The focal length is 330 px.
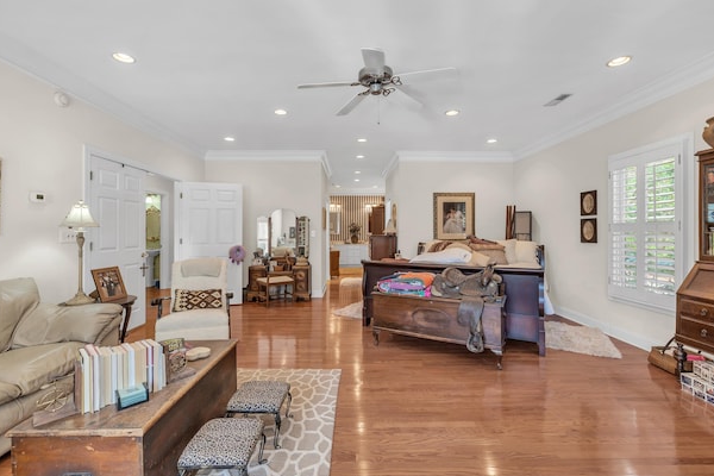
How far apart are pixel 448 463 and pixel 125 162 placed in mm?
4654

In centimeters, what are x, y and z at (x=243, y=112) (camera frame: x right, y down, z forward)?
(-146, -162, 419)

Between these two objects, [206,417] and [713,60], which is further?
[713,60]

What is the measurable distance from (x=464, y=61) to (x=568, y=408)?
297cm

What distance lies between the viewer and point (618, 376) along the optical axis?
121 inches

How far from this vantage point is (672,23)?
246 cm

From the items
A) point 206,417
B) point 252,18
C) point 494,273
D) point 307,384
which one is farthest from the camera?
point 494,273

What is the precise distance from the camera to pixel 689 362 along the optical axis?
2959 mm

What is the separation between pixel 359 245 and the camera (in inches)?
453

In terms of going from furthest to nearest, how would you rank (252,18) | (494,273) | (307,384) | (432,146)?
(432,146), (494,273), (307,384), (252,18)

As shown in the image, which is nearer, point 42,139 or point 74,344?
point 74,344

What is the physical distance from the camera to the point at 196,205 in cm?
573

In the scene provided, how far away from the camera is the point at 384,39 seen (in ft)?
8.56

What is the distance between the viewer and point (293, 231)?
20.8ft

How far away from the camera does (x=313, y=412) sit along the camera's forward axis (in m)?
2.43

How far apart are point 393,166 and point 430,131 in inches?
82.9

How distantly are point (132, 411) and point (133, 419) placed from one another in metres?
0.08

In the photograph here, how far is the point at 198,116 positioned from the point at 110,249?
1999 millimetres

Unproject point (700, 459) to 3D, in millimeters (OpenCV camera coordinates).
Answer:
(1988, 1284, 1966)

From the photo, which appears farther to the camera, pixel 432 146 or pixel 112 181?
pixel 432 146

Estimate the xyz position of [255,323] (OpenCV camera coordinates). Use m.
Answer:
(-1.47, 1.23, 4.75)

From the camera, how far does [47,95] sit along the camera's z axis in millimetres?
3031

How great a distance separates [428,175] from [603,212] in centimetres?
287
